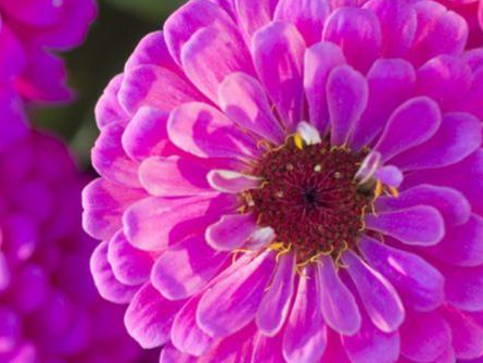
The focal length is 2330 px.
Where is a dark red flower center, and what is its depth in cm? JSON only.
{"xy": [310, 198], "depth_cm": 33.7}
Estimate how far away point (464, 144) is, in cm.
33.0
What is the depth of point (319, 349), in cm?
33.2
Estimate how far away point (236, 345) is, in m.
0.34
